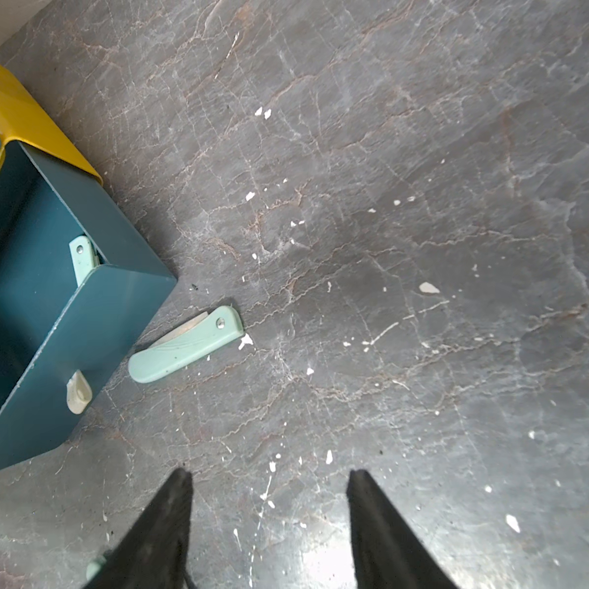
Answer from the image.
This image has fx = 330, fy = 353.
Once the photo is flipped left to right, which side of the frame holds the bottom drawer near column 17, row 328, right or left?
right
With pixel columns counted from the left edge, is the bottom drawer near column 17, row 328's column minus the centre column positive or negative?
negative
